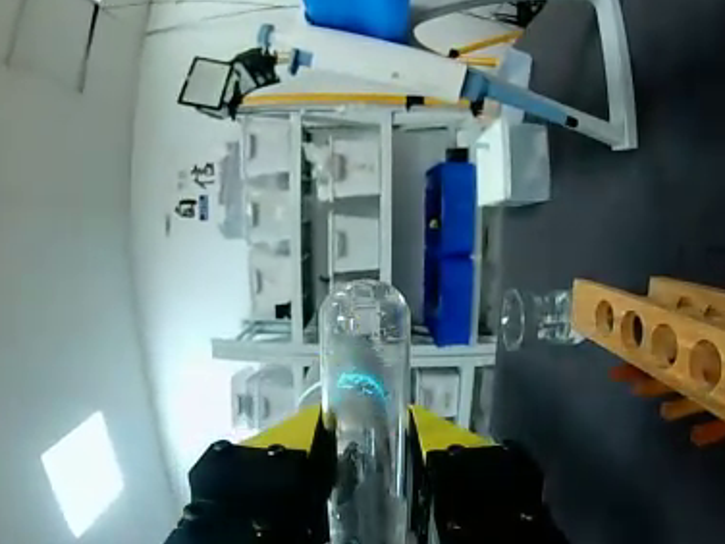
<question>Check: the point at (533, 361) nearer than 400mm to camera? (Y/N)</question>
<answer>N</answer>
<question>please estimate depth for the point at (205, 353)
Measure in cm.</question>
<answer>Around 252cm</answer>
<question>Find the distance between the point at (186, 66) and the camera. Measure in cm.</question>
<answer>Around 226cm</answer>
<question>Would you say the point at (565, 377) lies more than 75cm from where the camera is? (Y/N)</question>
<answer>N</answer>
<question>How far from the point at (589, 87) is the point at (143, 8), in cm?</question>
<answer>Around 304cm</answer>
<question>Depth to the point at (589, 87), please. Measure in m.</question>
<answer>Around 0.34m</answer>
